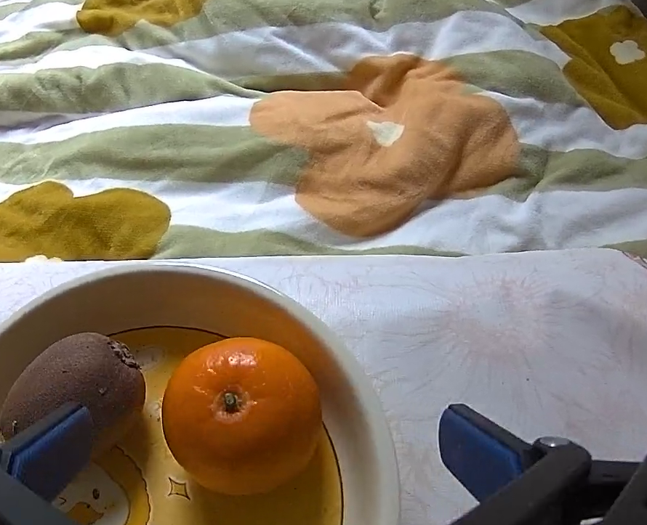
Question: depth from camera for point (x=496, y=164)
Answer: 20.4 inches.

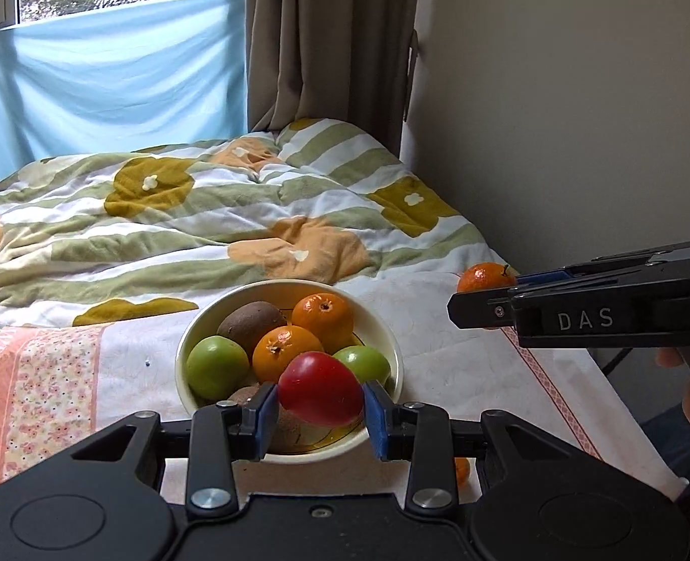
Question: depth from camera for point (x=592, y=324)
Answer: 3.8 inches.

